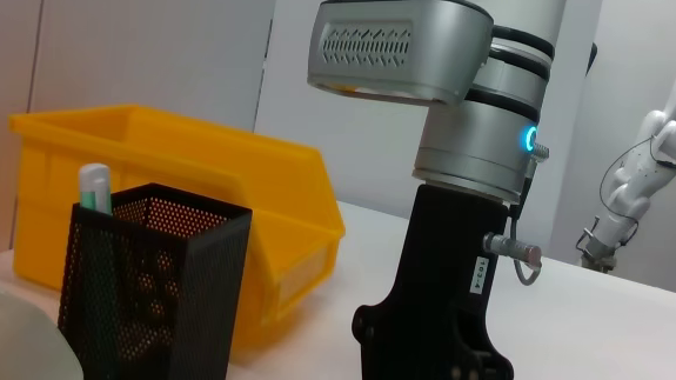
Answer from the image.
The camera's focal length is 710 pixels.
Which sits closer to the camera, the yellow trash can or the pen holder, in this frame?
the pen holder
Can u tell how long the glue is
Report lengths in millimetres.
25 mm
